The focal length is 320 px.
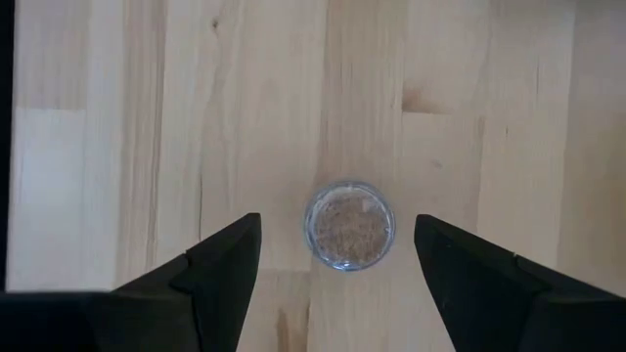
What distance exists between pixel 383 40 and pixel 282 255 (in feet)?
0.454

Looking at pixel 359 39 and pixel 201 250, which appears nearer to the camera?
pixel 201 250

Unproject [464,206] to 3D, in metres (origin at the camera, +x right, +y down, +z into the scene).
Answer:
(0.088, 0.019, 0.183)

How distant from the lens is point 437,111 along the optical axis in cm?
18.2

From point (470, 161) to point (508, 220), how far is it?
0.132 feet

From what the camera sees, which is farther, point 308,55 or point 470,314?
point 308,55

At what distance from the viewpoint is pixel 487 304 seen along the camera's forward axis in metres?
0.069

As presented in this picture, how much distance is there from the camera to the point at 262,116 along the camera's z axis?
0.186m

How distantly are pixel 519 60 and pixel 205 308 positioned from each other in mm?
204

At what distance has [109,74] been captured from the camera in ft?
0.621

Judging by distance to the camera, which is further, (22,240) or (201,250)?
(22,240)

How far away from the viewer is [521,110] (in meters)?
0.181

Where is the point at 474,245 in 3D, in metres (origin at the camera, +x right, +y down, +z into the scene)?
(0.041, 0.018, 0.079)

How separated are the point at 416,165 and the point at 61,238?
0.717 ft

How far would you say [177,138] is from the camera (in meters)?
0.188

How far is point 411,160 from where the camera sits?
0.602 feet

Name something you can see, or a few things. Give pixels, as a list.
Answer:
- small glass jar (349,225)

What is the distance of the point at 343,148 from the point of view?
185mm
